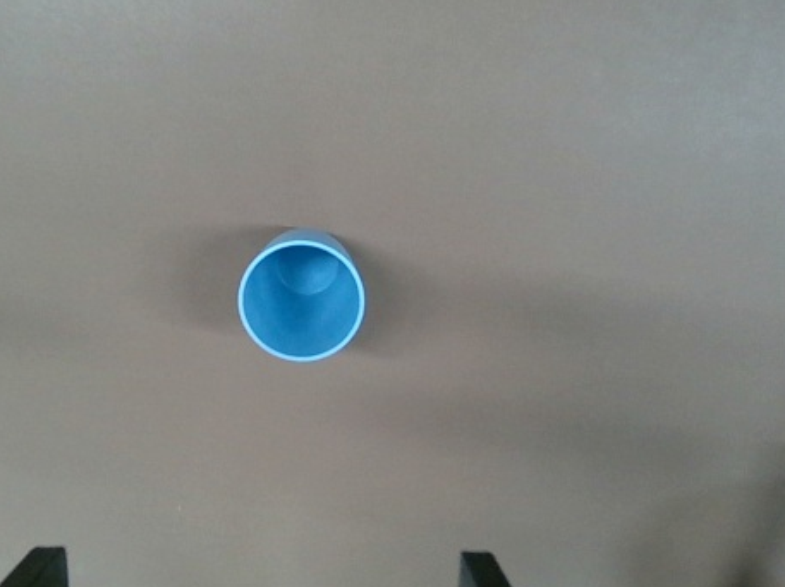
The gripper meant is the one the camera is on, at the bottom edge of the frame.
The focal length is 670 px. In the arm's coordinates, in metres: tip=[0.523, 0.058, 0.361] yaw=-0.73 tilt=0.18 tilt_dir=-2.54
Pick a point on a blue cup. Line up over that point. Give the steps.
Blue cup: at (299, 297)
Spot straight below the gripper: (313, 268)
Gap right in the picture ≈ -0.010 m
Gap up in the picture ≈ -0.021 m
Picture right, in the arm's axes = (cos(yaw), sin(yaw)) = (cos(-0.73), sin(-0.73)) = (0.745, -0.667)
Picture up, in the arm's axes = (-sin(yaw), cos(yaw)) = (0.667, 0.745)
Move = gap right × picture right + gap up × picture up = -0.010 × (0.745, -0.667) + (-0.021) × (0.667, 0.745) = (-0.021, -0.009) m
Goal = tip + move = (0.523, 0.058) + (-0.021, -0.009) = (0.502, 0.049) m
Distance to move = √((-0.021)² + (-0.009)²) = 0.023 m
Lined up before moving (within 0.02 m)? 0.023 ≥ 0.02, so no
